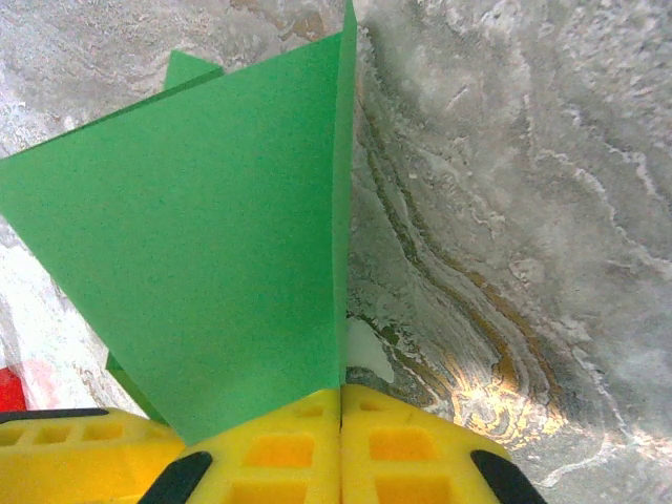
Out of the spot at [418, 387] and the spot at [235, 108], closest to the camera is the spot at [235, 108].
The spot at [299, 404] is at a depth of eighty-one millimetres.
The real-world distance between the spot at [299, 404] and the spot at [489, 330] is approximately forty-eight millimetres.
